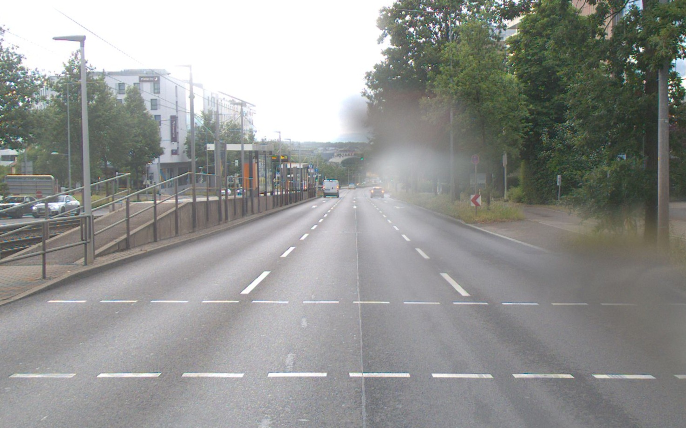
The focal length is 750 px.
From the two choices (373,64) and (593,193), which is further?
(373,64)

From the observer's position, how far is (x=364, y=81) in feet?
153

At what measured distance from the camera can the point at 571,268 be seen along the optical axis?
586 inches

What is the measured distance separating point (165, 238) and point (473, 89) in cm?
1880

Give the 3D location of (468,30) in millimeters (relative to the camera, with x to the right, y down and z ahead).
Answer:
(6172, -8615, 36456)

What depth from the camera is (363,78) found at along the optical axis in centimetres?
4667

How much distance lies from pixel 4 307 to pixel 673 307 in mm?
8865

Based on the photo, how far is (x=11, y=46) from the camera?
5275cm

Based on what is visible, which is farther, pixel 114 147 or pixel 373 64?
pixel 114 147

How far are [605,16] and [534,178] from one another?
33.2 metres

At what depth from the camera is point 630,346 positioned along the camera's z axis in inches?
296

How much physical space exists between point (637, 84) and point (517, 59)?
115 feet

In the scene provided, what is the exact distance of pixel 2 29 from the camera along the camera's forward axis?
5275 cm

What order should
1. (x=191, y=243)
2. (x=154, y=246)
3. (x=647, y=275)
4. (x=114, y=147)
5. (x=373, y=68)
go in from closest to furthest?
(x=647, y=275) → (x=154, y=246) → (x=191, y=243) → (x=373, y=68) → (x=114, y=147)

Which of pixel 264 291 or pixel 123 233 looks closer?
pixel 264 291

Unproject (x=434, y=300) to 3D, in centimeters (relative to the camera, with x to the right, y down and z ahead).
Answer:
(129, 116, 1056)

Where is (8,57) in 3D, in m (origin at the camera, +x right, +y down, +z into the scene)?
(-22.83, -10.24, 51.84)

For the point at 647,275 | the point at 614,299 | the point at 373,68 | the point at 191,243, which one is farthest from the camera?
the point at 373,68

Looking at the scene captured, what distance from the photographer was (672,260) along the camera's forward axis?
13.2 metres

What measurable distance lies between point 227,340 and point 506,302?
4326 millimetres

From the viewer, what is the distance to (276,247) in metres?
19.6

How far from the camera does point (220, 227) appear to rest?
27.9 meters

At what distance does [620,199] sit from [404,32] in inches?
1133
